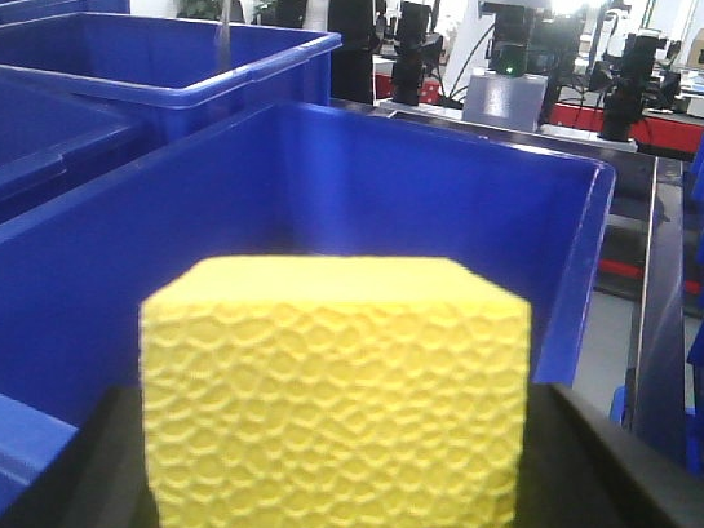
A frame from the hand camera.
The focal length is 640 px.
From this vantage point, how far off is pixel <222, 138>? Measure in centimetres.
59.8 cm
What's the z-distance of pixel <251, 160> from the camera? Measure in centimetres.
65.4 cm
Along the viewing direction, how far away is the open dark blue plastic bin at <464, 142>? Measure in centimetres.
62.1 cm
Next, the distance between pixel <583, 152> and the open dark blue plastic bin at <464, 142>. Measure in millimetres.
544 mm
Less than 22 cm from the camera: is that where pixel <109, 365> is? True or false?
False
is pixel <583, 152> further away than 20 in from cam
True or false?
True
